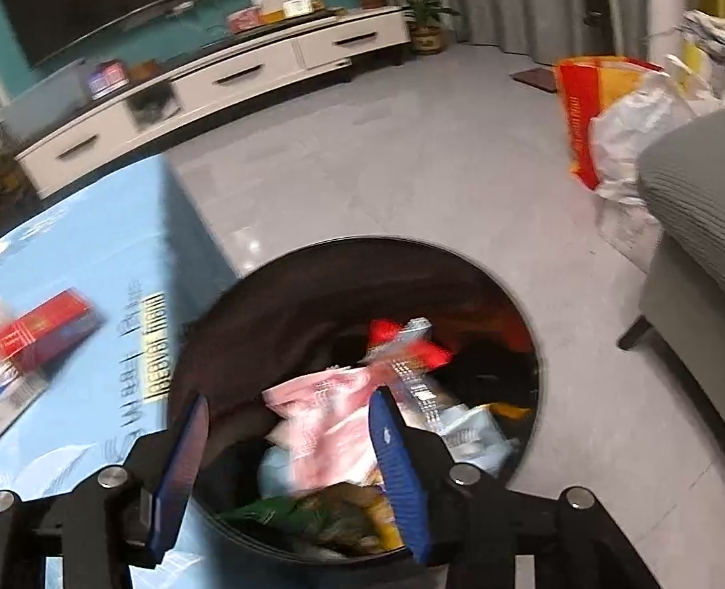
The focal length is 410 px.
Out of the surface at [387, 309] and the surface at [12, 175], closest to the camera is the surface at [387, 309].
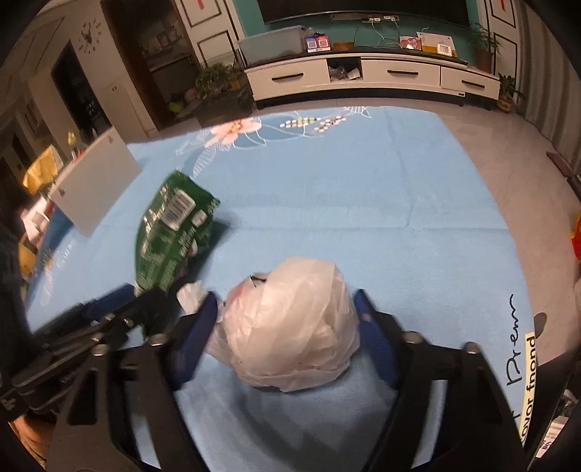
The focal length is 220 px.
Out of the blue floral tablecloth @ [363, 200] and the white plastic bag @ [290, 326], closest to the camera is the white plastic bag.
